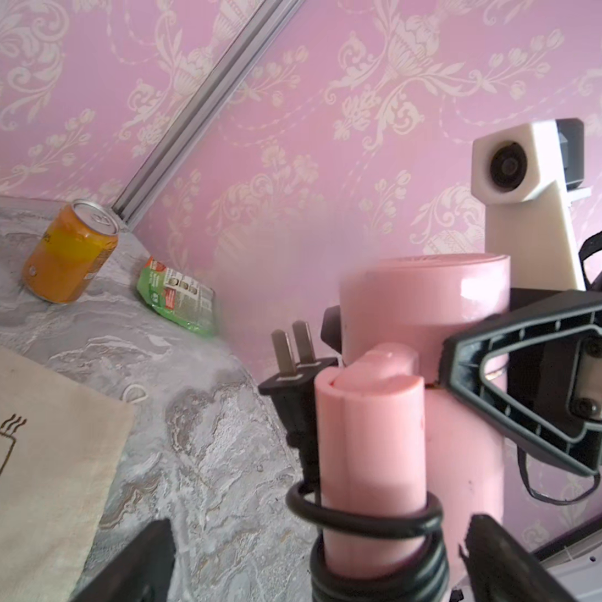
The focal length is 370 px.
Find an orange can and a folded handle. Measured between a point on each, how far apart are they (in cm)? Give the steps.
Orange can: at (69, 254), depth ≈ 41.8 cm
Folded handle: at (369, 435), depth ≈ 9.8 cm
Gap across the image ≈ 31.4 cm
Depth gap = 41.8 - 9.8 = 32.0 cm
Total distance = √(gap across the image² + depth gap²) = √(31.4² + 32.0²) = 44.8 cm
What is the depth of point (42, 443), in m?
0.35
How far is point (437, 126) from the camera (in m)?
0.61
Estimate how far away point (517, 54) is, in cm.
56.7
